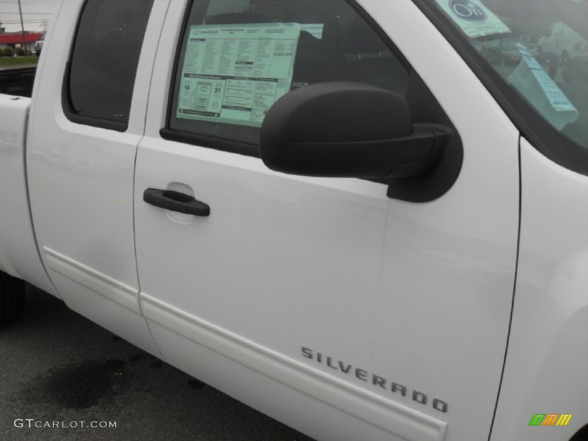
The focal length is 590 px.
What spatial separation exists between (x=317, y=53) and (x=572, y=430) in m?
1.08

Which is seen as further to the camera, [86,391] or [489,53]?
[86,391]

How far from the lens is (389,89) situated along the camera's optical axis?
1461mm

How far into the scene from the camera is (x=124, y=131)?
2049 mm

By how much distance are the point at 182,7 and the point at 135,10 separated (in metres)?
0.30

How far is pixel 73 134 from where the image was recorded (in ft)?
7.26

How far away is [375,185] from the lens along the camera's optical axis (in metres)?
1.41

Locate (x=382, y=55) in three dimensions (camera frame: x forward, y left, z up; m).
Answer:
(1.43, -0.21, 0.40)

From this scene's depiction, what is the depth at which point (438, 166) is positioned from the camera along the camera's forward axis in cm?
129

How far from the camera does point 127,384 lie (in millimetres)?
2793

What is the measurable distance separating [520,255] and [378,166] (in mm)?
334

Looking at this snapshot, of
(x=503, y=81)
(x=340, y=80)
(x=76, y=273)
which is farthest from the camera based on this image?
(x=76, y=273)

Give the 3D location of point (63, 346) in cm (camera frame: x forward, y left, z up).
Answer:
(315, 122, -67)

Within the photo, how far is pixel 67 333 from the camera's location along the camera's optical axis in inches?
130

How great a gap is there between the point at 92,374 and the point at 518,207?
7.67ft

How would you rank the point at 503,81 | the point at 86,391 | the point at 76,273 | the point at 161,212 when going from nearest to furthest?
the point at 503,81 → the point at 161,212 → the point at 76,273 → the point at 86,391

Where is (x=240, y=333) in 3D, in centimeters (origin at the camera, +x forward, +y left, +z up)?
(175, 16, -33)

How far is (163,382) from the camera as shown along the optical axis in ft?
9.21

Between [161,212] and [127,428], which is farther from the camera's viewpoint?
[127,428]

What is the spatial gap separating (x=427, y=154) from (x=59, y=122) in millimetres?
1589

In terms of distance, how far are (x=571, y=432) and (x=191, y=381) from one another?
6.38 ft

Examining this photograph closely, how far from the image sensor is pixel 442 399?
4.42ft

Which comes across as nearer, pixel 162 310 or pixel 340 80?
pixel 340 80
